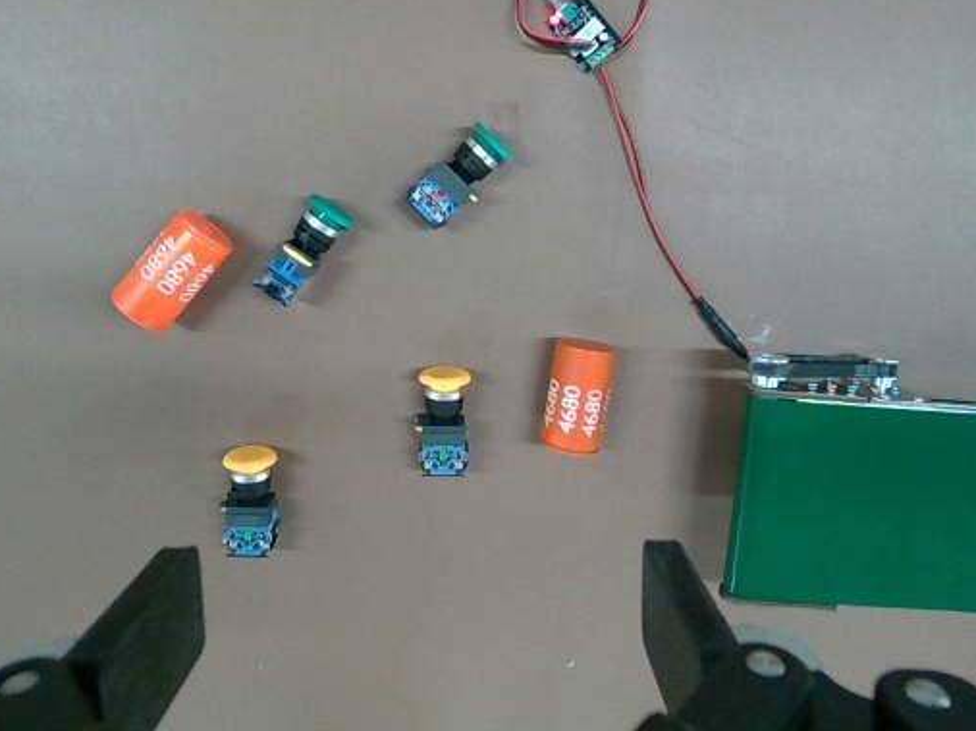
If the image is revealed gradually from the bottom up, which of the printed orange cylinder at (191, 247) or the yellow-capped button at (247, 460) appears last? Format: JSON
Answer: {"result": "the printed orange cylinder"}
Reading the picture as a north-up map, is the printed orange cylinder at (191, 247) further south than the yellow-capped button at (247, 460)? Format: JSON
Answer: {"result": "no"}
In a sideways sweep starting at the far left edge of the camera view, does the gripper line up with the yellow-capped button at (247, 460) after or before its current spot? Format: JSON
Answer: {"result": "before"}
If I rotate the picture 270 degrees clockwise, is the gripper above or below the printed orange cylinder at (191, 247)? Format: JSON
Answer: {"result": "above"}
